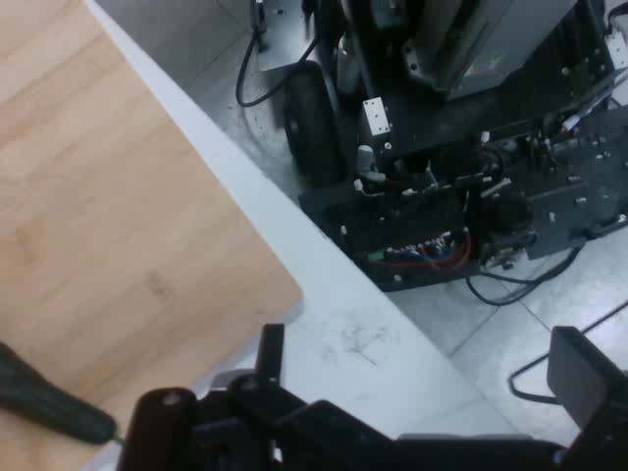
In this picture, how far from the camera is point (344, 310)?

35.7 centimetres

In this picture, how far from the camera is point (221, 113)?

110.6 centimetres

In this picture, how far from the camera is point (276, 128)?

110.0 centimetres

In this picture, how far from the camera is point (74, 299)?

35.0 centimetres

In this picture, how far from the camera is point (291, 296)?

34.6 centimetres

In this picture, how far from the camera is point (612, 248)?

109.8 centimetres

